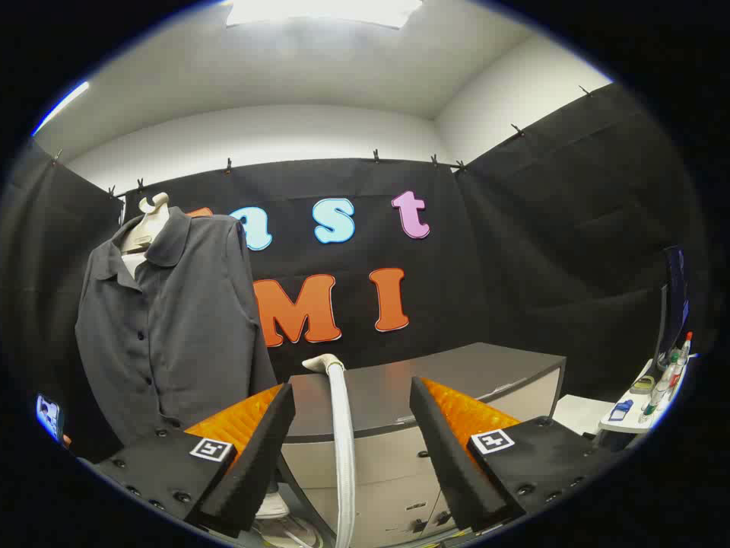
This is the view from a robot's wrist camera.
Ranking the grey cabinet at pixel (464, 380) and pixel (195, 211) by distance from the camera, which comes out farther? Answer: pixel (195, 211)
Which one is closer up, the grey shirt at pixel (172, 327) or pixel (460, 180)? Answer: the grey shirt at pixel (172, 327)
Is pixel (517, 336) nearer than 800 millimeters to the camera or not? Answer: no
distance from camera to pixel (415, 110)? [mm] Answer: about 2241 millimeters
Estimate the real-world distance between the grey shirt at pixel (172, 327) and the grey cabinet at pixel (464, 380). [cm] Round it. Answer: about 55 centimeters
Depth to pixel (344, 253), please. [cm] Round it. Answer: about 121 centimeters
